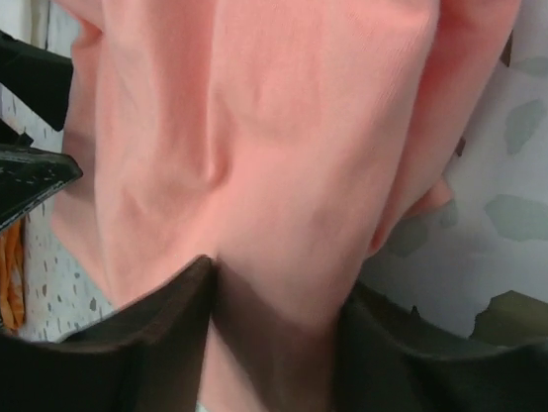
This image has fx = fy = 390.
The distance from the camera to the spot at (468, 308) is one hundred eleven millimetres.
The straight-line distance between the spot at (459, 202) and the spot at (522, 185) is sixteen millimetres.
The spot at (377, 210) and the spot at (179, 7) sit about ninety-six millimetres from each other.
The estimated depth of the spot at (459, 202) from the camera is one hundred eleven millimetres.
